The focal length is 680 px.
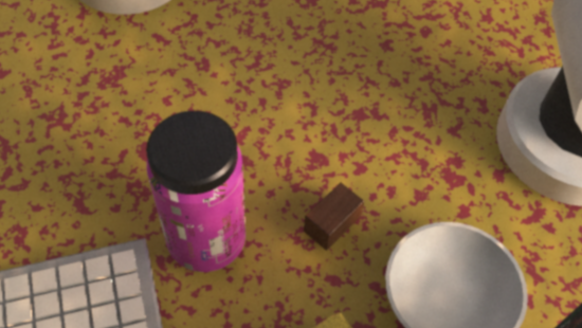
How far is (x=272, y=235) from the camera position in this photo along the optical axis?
535 millimetres

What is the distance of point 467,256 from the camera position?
523mm

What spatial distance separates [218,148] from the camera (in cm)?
42.0

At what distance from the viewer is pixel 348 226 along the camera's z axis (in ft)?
1.760

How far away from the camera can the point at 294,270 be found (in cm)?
52.0

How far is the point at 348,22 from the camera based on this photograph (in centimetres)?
65.9

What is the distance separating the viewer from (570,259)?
53.3 centimetres

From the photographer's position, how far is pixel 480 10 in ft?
2.214

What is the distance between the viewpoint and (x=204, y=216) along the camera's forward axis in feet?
1.435
